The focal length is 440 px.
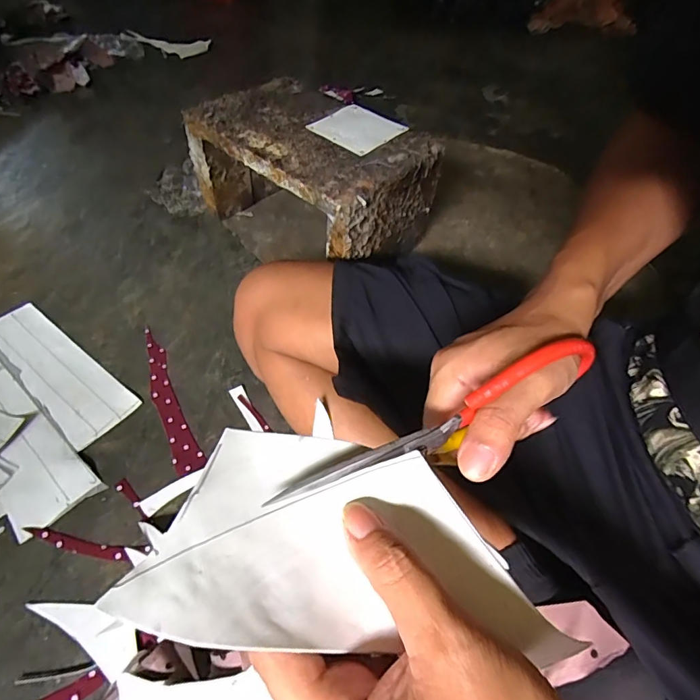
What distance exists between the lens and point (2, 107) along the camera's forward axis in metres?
0.909

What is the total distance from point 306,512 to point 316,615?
0.133ft

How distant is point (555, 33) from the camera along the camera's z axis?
1393 millimetres

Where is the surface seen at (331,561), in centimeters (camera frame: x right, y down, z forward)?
(-0.9, 9.4, 20.4)

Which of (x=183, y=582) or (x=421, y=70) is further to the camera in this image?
(x=421, y=70)

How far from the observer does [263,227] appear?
71.3 cm

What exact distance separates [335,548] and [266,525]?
0.033 metres

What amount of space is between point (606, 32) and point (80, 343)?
5.744ft

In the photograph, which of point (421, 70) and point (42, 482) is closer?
point (42, 482)

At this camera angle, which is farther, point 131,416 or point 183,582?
point 131,416

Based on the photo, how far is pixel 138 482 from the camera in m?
0.460

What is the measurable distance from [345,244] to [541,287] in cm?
27.2

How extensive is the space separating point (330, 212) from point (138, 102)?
851 mm

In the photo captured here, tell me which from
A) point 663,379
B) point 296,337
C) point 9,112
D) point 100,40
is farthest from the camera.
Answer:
point 100,40

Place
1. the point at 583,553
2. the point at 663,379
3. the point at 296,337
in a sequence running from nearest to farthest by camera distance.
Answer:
the point at 663,379
the point at 583,553
the point at 296,337

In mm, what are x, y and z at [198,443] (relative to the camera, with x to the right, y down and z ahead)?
(-167, 101, 488)

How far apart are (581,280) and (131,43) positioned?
136.1 cm

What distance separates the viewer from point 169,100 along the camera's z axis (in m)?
1.081

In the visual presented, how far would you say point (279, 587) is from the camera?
0.189 m

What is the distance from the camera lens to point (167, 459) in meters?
0.475

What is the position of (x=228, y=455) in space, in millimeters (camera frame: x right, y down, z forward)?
(-57, 49, 211)

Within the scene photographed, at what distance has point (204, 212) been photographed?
0.723 m

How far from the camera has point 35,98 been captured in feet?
3.076
